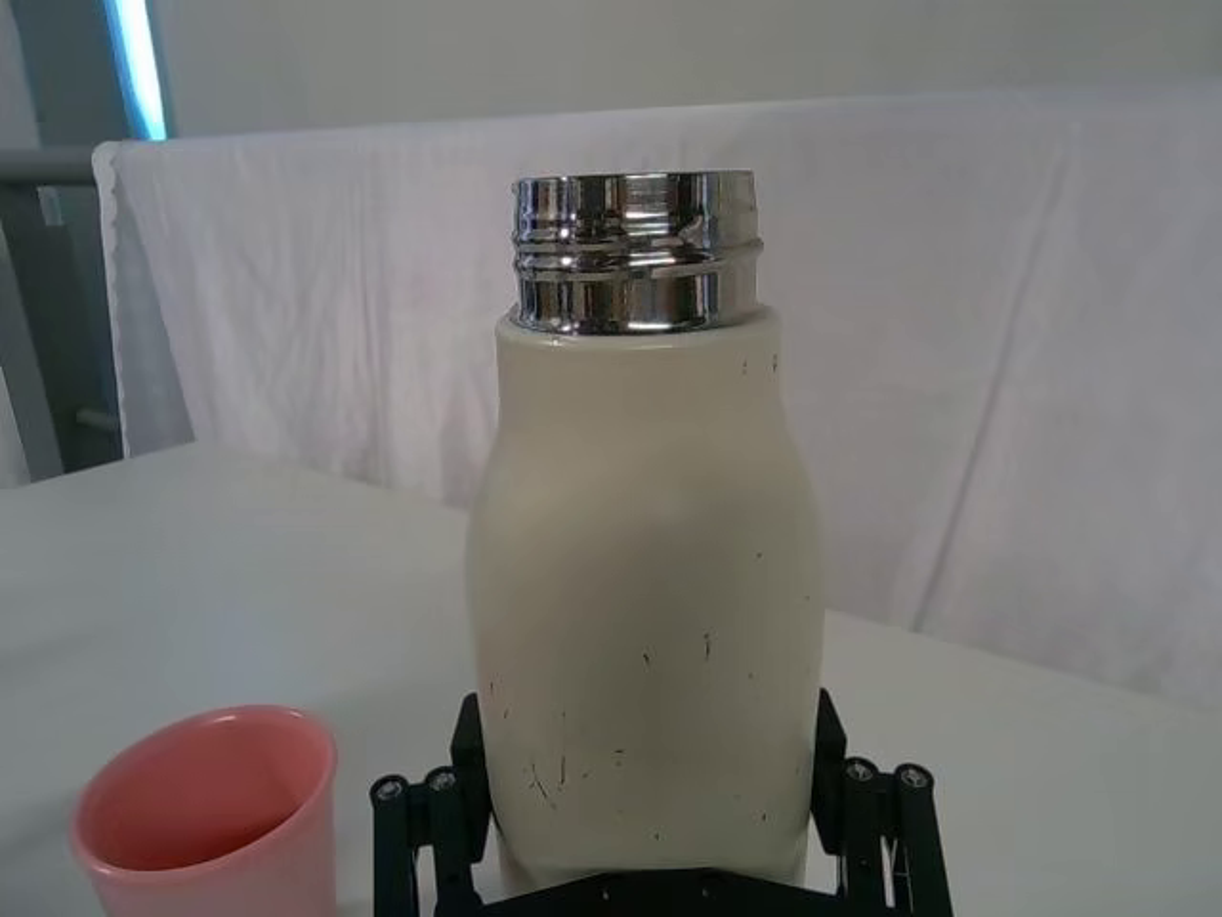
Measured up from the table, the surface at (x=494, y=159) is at 27.9 cm.
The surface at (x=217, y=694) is 0.0 cm above the table.
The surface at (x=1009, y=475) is 9.3 cm above the table.
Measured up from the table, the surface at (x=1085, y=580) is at 3.6 cm.
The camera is 23.5 cm above the table.
